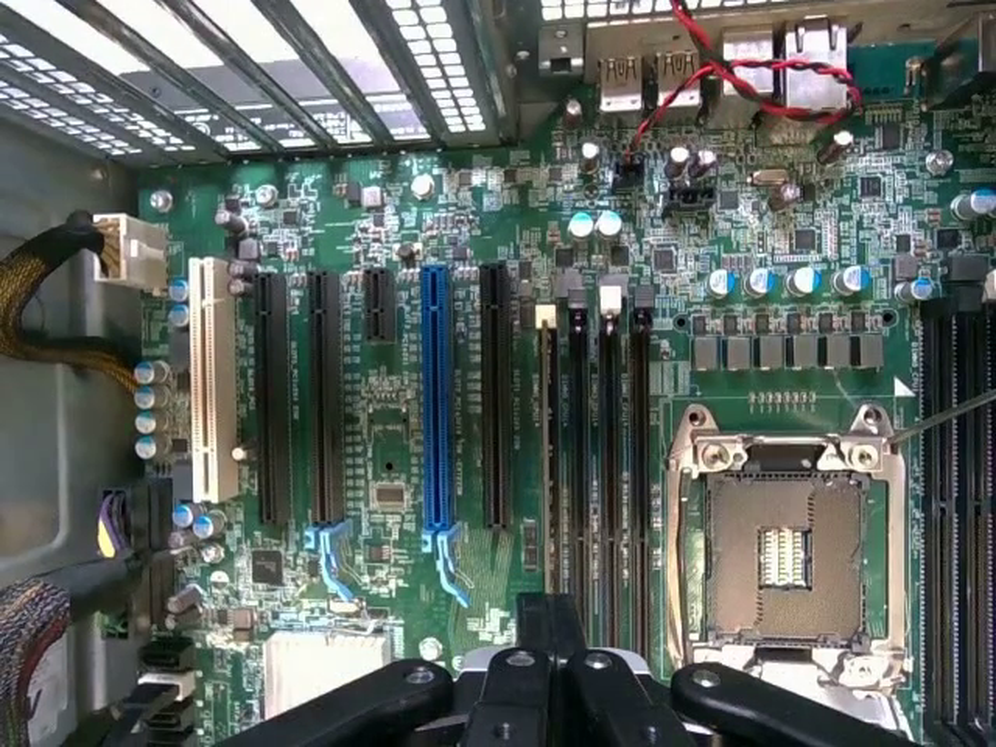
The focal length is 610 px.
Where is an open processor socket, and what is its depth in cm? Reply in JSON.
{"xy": [786, 545], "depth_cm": 20.5}
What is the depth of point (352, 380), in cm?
22.3
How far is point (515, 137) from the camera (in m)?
0.213
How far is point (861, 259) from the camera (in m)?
0.202
